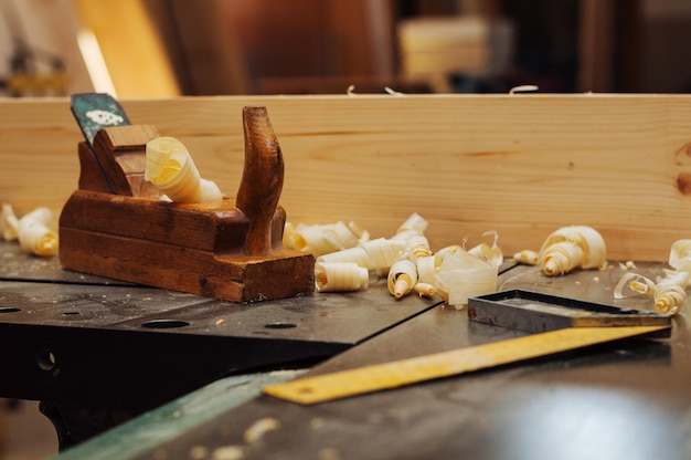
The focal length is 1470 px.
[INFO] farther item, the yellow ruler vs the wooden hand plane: the wooden hand plane
